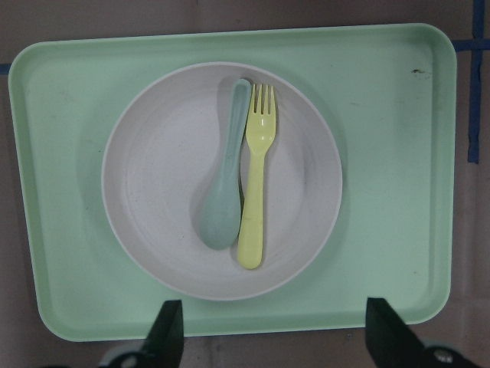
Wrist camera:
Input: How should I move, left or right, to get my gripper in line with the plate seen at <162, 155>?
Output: Left
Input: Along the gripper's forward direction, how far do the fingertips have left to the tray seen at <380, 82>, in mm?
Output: 166 mm
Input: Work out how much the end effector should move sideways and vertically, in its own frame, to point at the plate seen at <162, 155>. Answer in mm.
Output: Left by 86 mm, then up by 68 mm
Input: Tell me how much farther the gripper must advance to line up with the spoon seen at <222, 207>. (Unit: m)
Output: 0.152 m
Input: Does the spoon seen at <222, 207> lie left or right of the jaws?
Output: Left
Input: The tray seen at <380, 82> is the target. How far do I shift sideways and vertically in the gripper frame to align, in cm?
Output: Right by 10.4 cm, then up by 13.1 cm
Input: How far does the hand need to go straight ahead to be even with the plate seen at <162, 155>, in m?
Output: 0.156 m
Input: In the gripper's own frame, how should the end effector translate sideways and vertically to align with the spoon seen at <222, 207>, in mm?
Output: Left by 34 mm, then up by 23 mm
